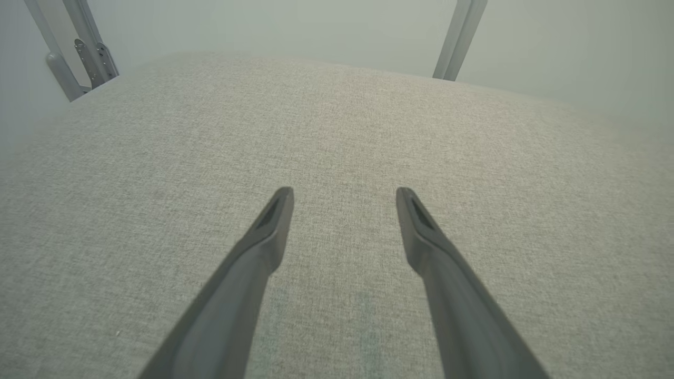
When the spot at pixel (380, 160) and the spot at pixel (124, 85) are compared by camera distance, the farther is the spot at pixel (124, 85).
The camera's distance to the spot at pixel (210, 127) comes out to 23.8 cm.
From where the picture was taken, the spot at pixel (496, 213) is about 19.5 cm away.
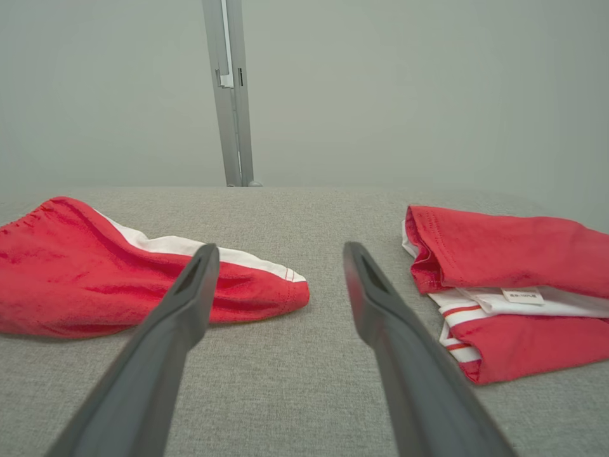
When the spot at pixel (172, 39) and the spot at pixel (15, 154) are compared by camera distance, the farther is the spot at pixel (15, 154).
The camera's distance to the spot at pixel (494, 87) comes out to 69.0 cm.
From where the picture was taken, the spot at pixel (139, 303) is about 21.7 cm away.
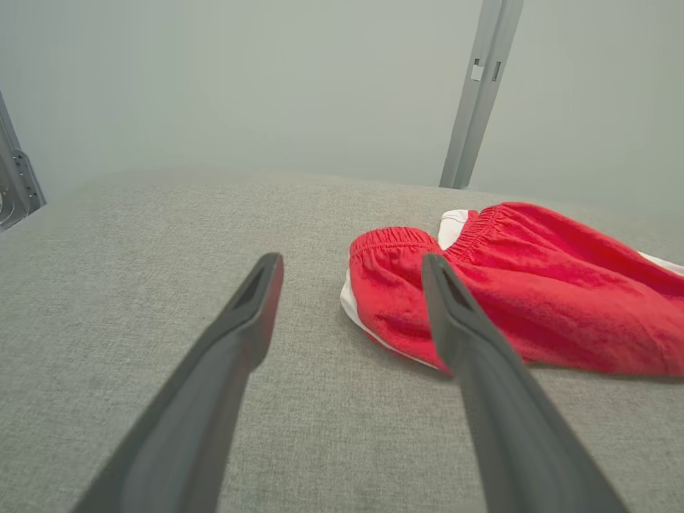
When the spot at pixel (427, 95) and the spot at pixel (660, 254) are compared by camera distance, the farther is the spot at pixel (427, 95).
The camera's distance to the spot at pixel (213, 206) comes out to 36.0 cm.
From where the picture was taken, the spot at pixel (21, 464) is about 16.2 cm away.
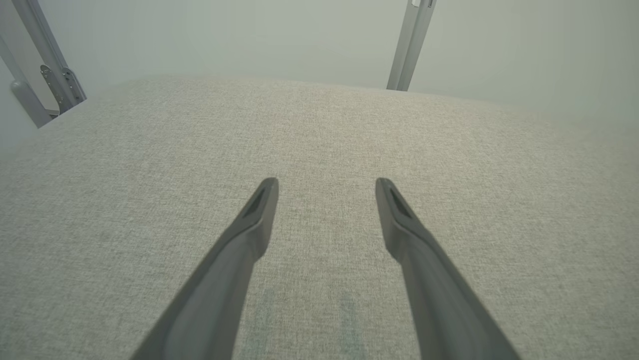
When the spot at pixel (551, 70) and the spot at pixel (445, 137) are compared by camera distance, the farther is the spot at pixel (551, 70).
The camera's distance to the spot at pixel (366, 221) comes out to 19.1 cm.
From where the picture was taken, the spot at pixel (229, 137) is about 25.7 cm away.
